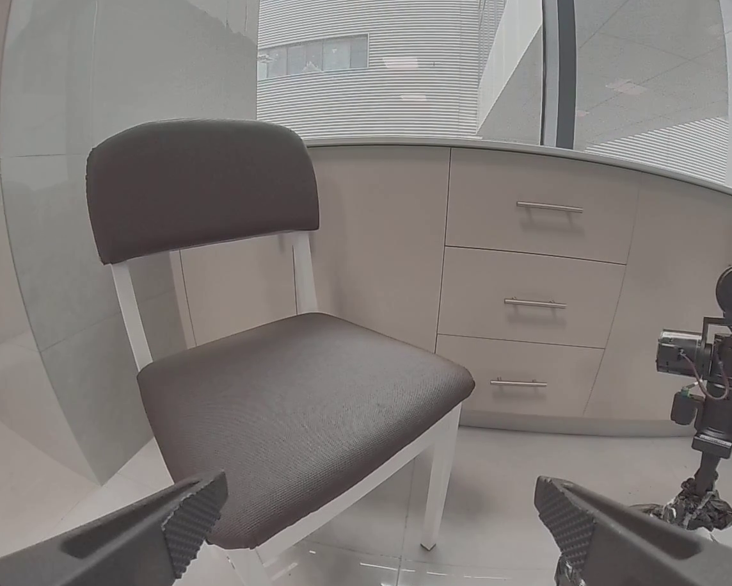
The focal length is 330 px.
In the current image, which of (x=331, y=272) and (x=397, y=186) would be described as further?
(x=331, y=272)

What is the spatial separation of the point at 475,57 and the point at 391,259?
899 millimetres

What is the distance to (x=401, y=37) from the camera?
1.08m

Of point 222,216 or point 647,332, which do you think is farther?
point 647,332

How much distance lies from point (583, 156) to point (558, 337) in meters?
0.44

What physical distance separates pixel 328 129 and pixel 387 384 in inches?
45.92

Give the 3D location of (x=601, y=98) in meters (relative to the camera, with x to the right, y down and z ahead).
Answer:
(0.834, -0.711, 0.930)

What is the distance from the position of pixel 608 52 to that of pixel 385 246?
113.2 cm

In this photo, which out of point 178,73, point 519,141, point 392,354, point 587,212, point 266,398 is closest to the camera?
point 266,398

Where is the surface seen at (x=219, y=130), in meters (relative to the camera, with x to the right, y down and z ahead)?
(-0.239, -0.266, 0.487)

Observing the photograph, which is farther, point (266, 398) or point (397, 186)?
point (397, 186)

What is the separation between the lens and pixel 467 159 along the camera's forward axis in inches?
27.09

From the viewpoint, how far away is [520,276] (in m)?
0.74

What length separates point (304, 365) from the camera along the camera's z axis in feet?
1.46

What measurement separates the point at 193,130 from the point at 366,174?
0.40 meters

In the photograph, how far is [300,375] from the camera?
420mm

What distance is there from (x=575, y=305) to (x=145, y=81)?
127.4 cm

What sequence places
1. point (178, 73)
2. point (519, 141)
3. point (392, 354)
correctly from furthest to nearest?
point (519, 141), point (178, 73), point (392, 354)

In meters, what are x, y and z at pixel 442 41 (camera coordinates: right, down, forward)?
(0.277, -0.943, 1.055)

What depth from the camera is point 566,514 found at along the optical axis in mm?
70

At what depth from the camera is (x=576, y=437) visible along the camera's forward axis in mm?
870

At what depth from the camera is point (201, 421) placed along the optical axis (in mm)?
317

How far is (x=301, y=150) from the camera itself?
1.949ft
